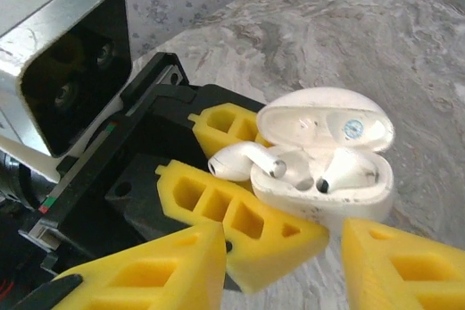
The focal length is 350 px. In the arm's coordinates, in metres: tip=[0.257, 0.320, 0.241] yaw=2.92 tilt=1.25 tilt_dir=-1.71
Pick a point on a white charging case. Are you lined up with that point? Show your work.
White charging case: at (349, 198)
Where the gripper would land, going straight down: below the picture
Offset right in the picture ≈ 0.018 m
Offset up in the picture ≈ 0.014 m
Picture right, in the arm's axes = (cos(yaw), sin(yaw)) = (cos(2.92), sin(2.92)) = (-0.976, 0.220)
Picture up, in the arm's axes = (-sin(yaw), cos(yaw)) = (-0.220, -0.976)
Move = offset right · picture right + offset up · picture up = 0.018 · (-0.976, 0.220) + 0.014 · (-0.220, -0.976) = (-0.021, -0.010) m
New position = tip + move = (0.257, 0.320) + (-0.021, -0.010) = (0.236, 0.310) m
Distance to move = √((-0.021)² + (-0.010)²) = 0.023 m
Lined up (within 0.02 m)? 0.023 ≥ 0.02, so no
